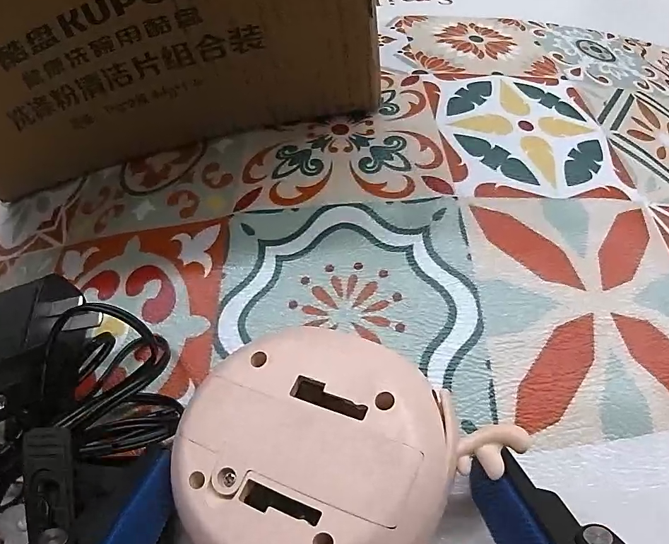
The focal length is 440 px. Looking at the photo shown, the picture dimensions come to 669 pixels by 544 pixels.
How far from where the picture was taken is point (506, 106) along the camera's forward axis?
0.200 meters

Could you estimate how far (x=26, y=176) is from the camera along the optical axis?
201 millimetres

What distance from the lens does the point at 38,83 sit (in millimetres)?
155

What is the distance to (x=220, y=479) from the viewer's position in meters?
0.087

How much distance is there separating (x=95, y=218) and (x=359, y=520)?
0.605 ft

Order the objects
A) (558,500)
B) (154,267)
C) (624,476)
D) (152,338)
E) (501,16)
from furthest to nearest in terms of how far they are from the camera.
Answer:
(501,16) → (154,267) → (152,338) → (624,476) → (558,500)

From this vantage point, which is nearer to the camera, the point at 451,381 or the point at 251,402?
the point at 251,402

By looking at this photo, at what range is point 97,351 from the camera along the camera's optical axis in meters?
0.143

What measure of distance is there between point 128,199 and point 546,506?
0.678 ft

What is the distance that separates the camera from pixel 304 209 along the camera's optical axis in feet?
0.566

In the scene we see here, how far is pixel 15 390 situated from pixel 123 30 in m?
0.142

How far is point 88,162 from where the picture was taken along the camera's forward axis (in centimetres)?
20.5

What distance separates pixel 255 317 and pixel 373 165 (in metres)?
0.084

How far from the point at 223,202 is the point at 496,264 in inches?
4.45

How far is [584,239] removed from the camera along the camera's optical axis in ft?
0.493

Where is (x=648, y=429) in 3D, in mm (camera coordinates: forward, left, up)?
(107, -103, -47)

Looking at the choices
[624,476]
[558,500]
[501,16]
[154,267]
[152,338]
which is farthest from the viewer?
[501,16]

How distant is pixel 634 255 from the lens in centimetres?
14.4

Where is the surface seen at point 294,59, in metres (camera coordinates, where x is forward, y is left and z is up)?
(0.172, 0.016, 0.092)

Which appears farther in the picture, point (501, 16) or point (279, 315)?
point (501, 16)

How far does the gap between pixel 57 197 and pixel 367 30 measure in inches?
7.20

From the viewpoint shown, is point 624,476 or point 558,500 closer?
point 558,500

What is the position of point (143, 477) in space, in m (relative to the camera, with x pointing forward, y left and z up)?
(0.086, 0.045, -0.047)
